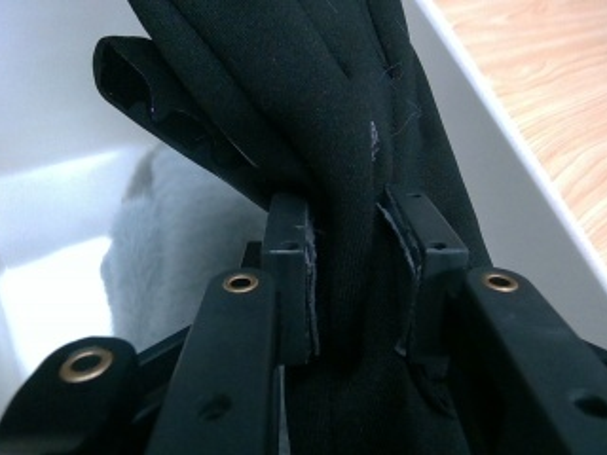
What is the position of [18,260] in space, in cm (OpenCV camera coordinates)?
(-15.7, 1.8, 23.2)

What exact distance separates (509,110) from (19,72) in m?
0.367

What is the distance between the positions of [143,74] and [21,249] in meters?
0.186

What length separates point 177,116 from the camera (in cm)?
10.5

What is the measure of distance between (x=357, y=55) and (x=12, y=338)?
22.1 centimetres

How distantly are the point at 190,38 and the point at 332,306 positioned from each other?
0.226 feet

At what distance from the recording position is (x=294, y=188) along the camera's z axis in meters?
0.105

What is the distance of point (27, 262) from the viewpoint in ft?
0.763

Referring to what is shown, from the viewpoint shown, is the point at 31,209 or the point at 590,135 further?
the point at 590,135

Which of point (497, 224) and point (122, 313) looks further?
point (122, 313)

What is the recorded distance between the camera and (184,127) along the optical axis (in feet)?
0.354

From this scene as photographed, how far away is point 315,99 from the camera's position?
93mm

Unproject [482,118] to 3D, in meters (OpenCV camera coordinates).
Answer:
(0.076, -0.046, 0.172)

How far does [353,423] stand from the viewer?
0.312 feet

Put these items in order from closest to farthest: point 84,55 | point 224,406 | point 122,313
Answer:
point 224,406, point 84,55, point 122,313

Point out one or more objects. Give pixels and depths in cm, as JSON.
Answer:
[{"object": "bin", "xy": [522, 200], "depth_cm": 17.1}, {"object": "glove", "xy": [334, 122], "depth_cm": 9.4}]

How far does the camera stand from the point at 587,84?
413 millimetres

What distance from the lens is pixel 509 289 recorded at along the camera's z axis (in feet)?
0.238
